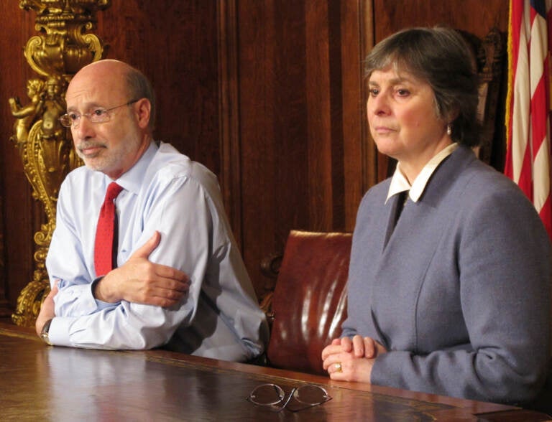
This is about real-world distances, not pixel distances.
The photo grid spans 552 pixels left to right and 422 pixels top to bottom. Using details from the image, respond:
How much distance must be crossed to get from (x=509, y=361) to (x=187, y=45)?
658 cm

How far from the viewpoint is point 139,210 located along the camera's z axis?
4.42 metres

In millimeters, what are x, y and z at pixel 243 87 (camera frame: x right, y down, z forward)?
(-202, -767, 9366)

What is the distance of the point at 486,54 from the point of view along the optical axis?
6714 mm

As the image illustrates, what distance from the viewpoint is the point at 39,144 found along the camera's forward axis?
6877 mm

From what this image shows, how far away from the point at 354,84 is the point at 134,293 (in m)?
4.57

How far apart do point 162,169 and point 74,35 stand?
2668 millimetres

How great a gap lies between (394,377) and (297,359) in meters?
1.33

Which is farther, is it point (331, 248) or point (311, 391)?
point (331, 248)

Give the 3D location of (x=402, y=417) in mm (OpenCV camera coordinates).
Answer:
(201, 328, 2402)

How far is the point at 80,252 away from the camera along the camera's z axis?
4713 millimetres

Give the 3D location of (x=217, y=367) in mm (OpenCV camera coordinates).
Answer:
(-130, 348, 3369)

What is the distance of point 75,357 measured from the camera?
3812 millimetres

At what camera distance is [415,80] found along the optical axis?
3.47 metres

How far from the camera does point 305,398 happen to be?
260 cm

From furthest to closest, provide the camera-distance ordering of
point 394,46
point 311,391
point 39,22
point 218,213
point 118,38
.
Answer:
1. point 118,38
2. point 39,22
3. point 218,213
4. point 394,46
5. point 311,391

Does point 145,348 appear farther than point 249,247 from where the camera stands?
No

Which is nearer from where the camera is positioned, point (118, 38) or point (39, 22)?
point (39, 22)

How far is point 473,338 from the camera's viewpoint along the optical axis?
3.08 meters

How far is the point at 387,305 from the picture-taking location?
3.41 meters

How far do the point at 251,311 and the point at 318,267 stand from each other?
30 centimetres

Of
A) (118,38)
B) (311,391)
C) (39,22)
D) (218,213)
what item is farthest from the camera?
(118,38)

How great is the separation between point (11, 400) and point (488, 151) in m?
4.15
